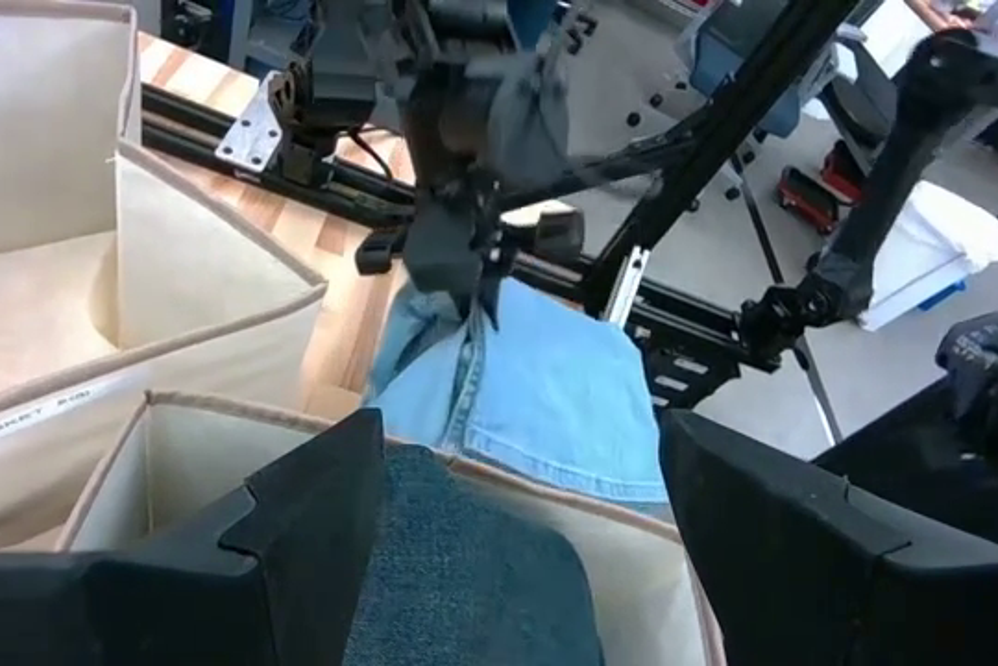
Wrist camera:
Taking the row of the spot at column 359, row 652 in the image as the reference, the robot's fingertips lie above it.
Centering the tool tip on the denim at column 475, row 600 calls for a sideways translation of 7 mm to the left.
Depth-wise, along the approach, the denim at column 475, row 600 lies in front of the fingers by 95 mm.
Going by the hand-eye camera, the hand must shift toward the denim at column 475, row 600 down.
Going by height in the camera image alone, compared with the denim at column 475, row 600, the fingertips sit higher.
